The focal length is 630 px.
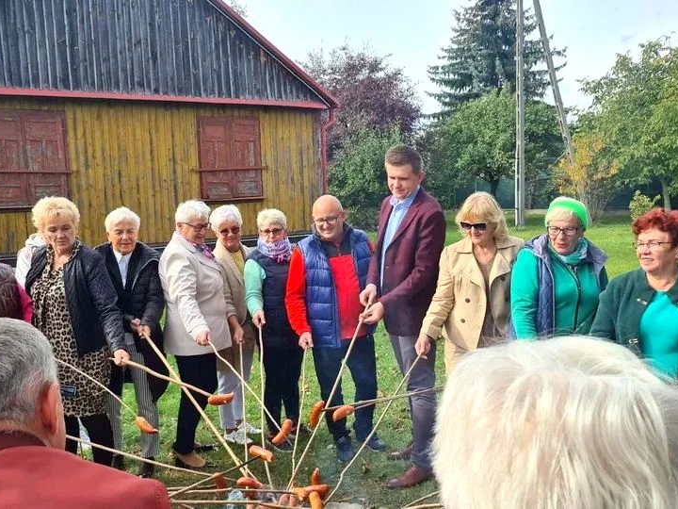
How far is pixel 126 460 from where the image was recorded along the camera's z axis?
14.6 feet

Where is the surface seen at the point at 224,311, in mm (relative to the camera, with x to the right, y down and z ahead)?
(-803, 399, 4366)

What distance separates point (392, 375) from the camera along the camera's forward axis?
6255 millimetres

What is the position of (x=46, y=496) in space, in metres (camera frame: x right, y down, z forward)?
(-0.57, 0.47, 1.20)

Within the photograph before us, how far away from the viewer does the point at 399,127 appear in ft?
86.1

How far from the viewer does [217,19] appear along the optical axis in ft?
40.7

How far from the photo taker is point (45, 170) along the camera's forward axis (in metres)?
10.8

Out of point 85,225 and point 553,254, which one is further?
point 85,225

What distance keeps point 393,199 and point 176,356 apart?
181 centimetres

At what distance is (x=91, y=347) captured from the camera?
149 inches

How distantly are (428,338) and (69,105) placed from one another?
9.43 meters

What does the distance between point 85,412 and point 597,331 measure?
2.94 m

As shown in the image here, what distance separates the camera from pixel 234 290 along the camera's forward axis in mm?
4583

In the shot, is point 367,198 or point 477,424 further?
point 367,198

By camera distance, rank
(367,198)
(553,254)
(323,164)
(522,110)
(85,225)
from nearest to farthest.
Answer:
(553,254), (85,225), (323,164), (522,110), (367,198)

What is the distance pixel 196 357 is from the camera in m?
4.22

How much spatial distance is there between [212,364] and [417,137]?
25.1 metres

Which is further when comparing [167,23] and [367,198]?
[367,198]

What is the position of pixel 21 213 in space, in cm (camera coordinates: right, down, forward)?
(-552, -71, 1063)

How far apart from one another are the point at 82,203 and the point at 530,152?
20.4 m

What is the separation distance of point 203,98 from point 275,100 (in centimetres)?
151

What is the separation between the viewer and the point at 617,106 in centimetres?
2557

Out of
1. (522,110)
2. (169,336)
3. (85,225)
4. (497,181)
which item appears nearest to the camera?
(169,336)
